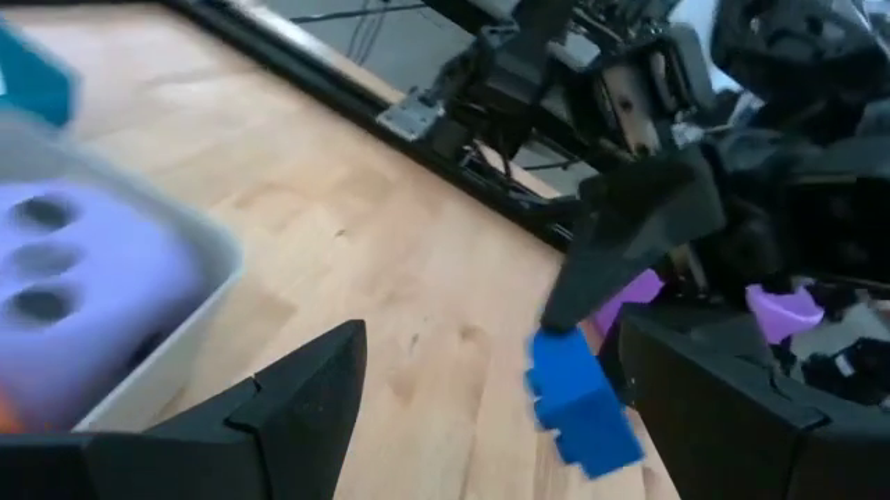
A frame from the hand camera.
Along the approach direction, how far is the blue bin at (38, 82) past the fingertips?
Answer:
168 millimeters
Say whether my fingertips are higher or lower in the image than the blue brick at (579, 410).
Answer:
Higher
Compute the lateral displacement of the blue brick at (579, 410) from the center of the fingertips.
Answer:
Right by 24 millimeters
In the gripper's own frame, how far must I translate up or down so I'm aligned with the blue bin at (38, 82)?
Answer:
Up by 61 millimeters
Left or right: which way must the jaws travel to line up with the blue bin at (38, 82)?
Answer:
Left
